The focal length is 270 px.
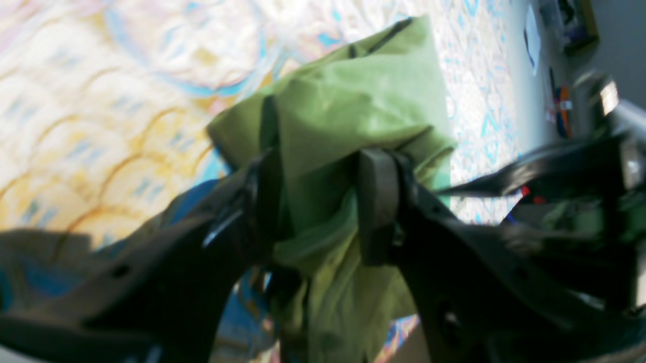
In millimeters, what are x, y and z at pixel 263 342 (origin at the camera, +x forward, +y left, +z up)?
(171, 40, -99)

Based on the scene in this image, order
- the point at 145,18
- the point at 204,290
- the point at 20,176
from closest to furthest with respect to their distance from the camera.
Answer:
the point at 204,290 → the point at 20,176 → the point at 145,18

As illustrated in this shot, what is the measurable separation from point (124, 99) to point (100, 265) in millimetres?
78

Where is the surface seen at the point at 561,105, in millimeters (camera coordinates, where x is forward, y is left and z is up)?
(1180, -1017, 343)

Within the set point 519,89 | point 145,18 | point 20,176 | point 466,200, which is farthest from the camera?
point 519,89

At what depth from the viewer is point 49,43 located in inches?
4.53

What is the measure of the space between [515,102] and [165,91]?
776 millimetres

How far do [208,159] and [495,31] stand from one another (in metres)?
0.70

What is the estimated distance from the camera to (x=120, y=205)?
5.05 inches

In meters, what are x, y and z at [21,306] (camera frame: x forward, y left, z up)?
(0.104, 0.120, -0.048)

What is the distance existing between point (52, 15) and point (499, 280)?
0.625 ft

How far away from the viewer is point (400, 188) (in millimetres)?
88

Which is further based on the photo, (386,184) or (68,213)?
(68,213)

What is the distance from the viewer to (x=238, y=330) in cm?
16.2

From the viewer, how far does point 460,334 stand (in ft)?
0.22

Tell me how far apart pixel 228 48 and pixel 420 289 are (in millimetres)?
170

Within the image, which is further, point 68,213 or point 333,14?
point 333,14

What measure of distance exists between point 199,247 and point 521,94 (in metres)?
0.89

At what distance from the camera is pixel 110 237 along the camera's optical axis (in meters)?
0.12

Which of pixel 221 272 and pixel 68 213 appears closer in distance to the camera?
pixel 221 272

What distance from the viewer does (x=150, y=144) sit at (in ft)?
0.45

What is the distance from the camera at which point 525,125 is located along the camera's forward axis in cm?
73.0

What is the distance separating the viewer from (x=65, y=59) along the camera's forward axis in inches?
4.66
